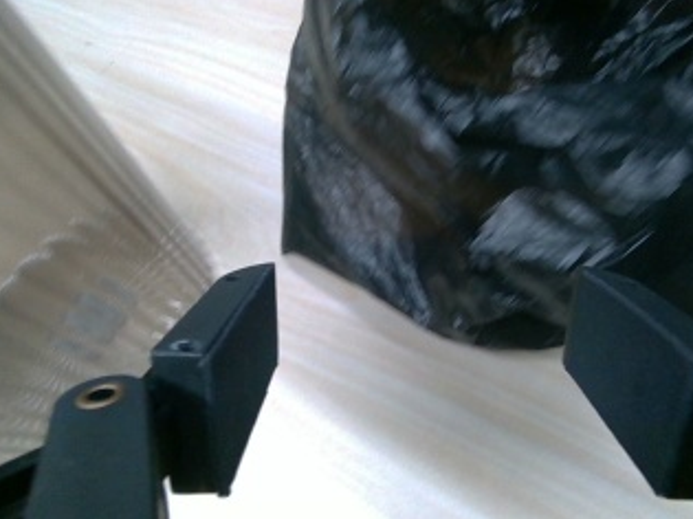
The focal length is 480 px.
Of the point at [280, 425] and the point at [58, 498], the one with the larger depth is the point at [280, 425].
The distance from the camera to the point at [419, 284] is 25 centimeters.
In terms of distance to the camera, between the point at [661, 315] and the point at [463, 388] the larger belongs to the point at [463, 388].
